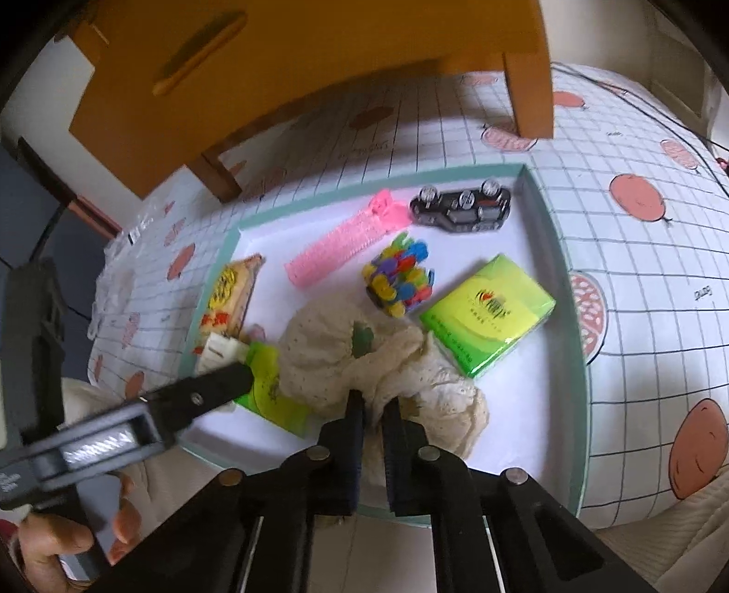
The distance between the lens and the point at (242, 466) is 6.9 inches.
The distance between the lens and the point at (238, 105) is 6.0 inches.
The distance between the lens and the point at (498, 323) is 5.4 inches.
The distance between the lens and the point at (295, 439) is 6.8 inches.
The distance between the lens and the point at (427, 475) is 2.7 inches.
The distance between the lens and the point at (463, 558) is 1.4 inches.
